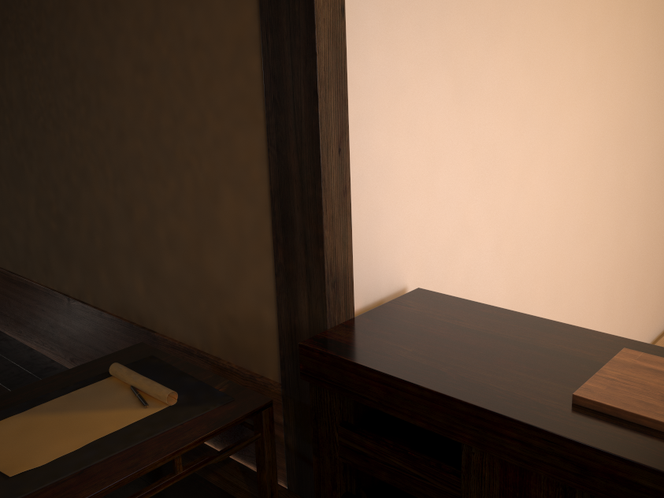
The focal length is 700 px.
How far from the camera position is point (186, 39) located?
188cm

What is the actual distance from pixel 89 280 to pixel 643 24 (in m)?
2.61

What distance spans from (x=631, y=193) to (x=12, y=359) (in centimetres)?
287

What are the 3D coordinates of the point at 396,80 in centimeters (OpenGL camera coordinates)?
(17, 45, -184)

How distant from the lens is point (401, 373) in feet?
4.92

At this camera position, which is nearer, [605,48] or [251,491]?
[251,491]

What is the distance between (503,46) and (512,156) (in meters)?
0.38

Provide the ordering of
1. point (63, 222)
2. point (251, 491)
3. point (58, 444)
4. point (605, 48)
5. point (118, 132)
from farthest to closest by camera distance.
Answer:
point (605, 48) > point (63, 222) > point (118, 132) > point (251, 491) > point (58, 444)

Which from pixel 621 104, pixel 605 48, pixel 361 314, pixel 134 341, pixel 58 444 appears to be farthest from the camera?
pixel 621 104

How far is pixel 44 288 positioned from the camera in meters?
2.83

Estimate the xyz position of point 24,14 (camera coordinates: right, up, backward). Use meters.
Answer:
(-1.08, 0.83, -2.46)

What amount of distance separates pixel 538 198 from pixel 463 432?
140 centimetres

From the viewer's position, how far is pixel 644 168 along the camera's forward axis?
11.1 ft

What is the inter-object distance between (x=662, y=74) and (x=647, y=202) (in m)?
0.64

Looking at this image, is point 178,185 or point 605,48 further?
point 605,48

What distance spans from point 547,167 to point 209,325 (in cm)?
137

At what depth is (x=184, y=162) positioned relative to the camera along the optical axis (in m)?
2.02

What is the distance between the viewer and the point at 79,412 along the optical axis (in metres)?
1.78

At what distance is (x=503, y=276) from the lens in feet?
8.10

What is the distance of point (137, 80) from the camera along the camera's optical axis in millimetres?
2086

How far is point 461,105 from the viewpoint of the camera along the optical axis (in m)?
2.09

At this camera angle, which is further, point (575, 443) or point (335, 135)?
point (335, 135)

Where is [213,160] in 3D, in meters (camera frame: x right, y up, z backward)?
(-0.33, 0.24, -1.93)
